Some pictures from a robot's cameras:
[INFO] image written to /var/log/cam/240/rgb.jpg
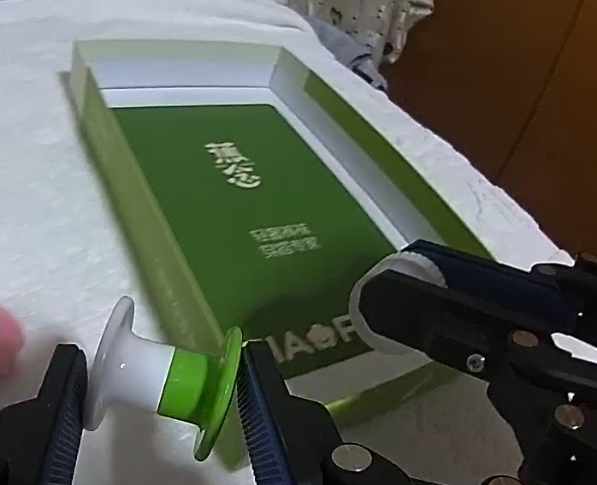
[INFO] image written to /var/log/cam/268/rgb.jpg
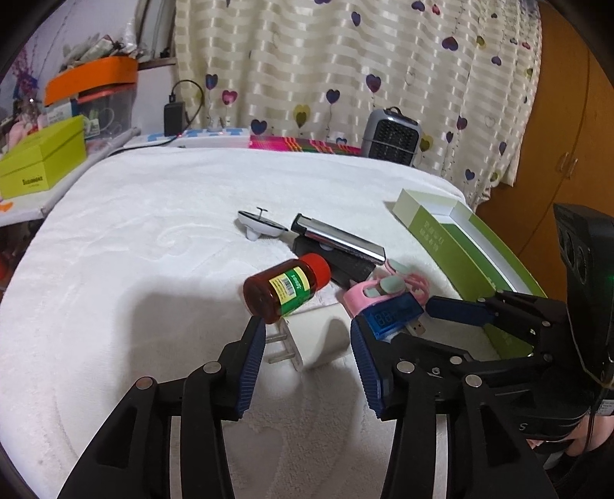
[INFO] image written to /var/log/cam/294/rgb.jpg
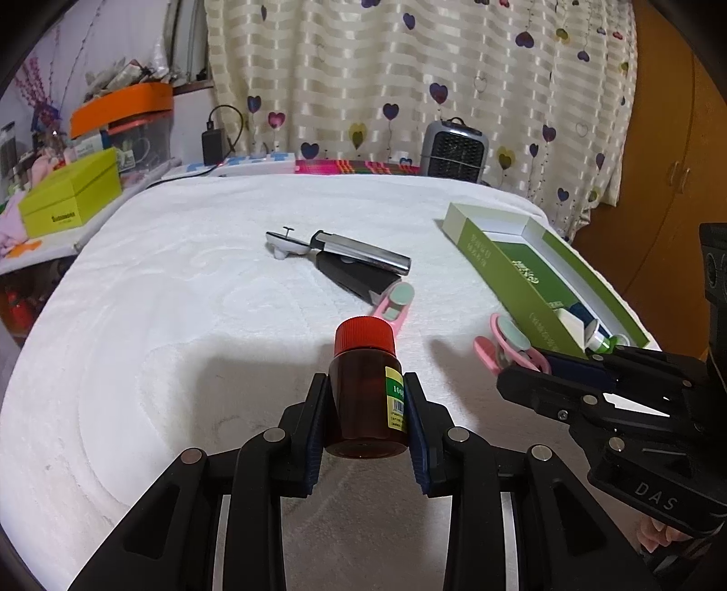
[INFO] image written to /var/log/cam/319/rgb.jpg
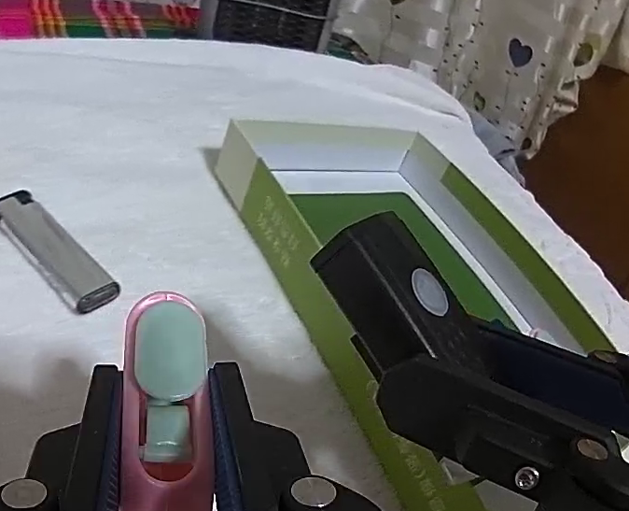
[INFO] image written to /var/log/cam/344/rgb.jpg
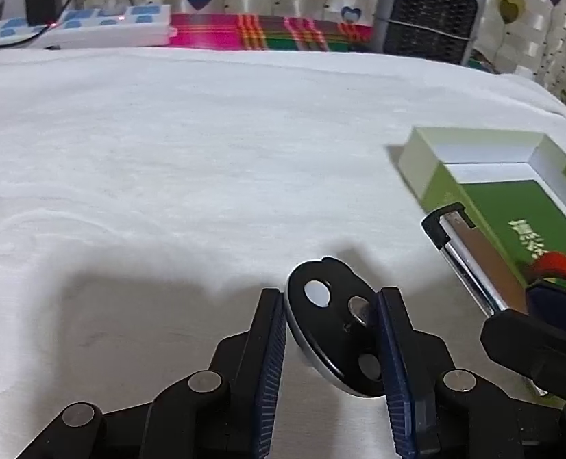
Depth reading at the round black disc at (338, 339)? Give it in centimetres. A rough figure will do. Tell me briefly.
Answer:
Depth: 11 cm.
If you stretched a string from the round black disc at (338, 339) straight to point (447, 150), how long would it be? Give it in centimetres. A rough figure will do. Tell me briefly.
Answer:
Approximately 23 cm.
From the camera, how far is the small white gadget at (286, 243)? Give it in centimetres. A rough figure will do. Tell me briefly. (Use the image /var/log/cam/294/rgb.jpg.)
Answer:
About 22 cm.
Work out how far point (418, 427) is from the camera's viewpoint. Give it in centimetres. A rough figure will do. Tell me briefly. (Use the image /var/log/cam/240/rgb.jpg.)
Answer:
Roughly 20 cm from the viewpoint.
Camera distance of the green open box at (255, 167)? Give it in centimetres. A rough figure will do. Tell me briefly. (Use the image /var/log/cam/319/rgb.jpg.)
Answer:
Roughly 28 cm from the viewpoint.
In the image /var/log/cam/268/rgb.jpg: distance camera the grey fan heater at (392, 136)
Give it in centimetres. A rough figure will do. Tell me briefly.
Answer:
About 40 cm.
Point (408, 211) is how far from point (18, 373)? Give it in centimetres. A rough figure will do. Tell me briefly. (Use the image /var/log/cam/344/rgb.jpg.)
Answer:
Just about 24 cm.
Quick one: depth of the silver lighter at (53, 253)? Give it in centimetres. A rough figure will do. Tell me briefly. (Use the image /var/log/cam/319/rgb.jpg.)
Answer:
Close to 23 cm.
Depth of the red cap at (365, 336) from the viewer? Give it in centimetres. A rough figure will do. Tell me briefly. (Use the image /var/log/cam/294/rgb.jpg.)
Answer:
About 11 cm.
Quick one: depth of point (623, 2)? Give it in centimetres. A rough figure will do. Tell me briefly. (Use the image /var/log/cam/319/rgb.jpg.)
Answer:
Roughly 89 cm.
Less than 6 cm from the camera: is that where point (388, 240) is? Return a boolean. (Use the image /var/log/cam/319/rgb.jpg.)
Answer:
false
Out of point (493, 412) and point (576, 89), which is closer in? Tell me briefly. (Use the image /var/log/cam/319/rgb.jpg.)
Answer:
The nearer one is point (493, 412).
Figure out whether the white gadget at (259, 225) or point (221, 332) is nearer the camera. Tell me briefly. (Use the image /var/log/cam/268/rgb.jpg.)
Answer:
point (221, 332)
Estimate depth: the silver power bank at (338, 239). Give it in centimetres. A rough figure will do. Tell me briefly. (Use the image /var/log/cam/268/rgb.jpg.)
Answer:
It's roughly 18 cm from the lens.
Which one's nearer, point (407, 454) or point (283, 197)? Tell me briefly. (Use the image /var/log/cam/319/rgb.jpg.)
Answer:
The nearer one is point (407, 454).
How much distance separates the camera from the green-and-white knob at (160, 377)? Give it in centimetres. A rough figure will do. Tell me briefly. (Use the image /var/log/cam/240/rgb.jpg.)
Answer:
Somewhere near 11 cm.
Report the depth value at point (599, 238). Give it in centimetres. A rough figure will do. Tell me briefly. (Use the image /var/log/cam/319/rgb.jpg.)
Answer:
Approximately 104 cm.
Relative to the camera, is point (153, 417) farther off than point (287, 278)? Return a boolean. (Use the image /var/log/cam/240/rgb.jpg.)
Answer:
false
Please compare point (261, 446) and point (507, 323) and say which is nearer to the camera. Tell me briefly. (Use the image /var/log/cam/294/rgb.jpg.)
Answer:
Looks like point (261, 446).
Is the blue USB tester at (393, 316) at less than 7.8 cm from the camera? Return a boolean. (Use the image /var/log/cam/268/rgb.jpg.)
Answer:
false
